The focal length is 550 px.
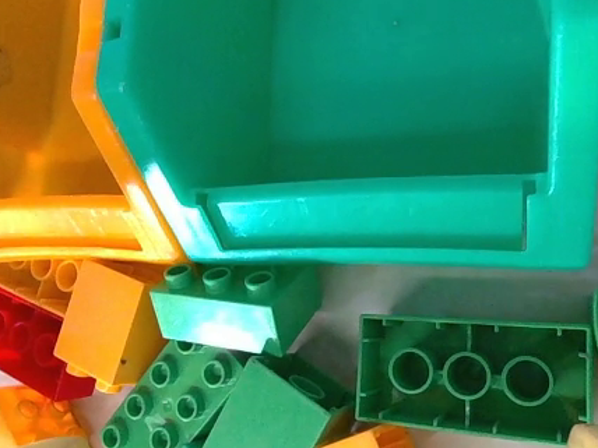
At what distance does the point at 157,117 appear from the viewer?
0.510ft

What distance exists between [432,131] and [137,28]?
98 mm

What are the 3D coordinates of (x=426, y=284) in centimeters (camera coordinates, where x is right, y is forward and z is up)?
(4.3, 18.0, -2.0)

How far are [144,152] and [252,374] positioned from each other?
0.242 feet

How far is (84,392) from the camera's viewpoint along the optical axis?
0.225 m

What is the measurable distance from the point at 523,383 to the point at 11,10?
0.261 metres

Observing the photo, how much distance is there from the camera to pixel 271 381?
0.164 metres

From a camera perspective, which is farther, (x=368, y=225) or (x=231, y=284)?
(x=231, y=284)

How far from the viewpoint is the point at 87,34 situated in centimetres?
15.4

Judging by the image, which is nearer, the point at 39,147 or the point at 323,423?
the point at 323,423

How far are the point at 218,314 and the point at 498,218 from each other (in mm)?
90

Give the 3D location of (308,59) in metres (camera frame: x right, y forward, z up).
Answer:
(0.004, 0.211, 0.063)

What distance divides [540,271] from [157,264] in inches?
5.28

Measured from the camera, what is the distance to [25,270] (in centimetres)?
23.7

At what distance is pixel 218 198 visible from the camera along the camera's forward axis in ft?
0.539

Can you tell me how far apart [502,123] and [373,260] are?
0.214 feet

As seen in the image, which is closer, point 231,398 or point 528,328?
point 528,328

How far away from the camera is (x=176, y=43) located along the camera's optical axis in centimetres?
16.6

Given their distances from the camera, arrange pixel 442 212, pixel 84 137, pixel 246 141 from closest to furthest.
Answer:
pixel 442 212, pixel 246 141, pixel 84 137

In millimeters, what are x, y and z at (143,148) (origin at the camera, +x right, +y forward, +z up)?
(-44, 156, 21)

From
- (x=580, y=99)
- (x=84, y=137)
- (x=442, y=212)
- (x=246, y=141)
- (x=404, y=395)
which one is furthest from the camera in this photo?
(x=84, y=137)

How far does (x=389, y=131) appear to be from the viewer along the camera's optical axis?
19.2 cm

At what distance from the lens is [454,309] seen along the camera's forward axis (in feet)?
0.573
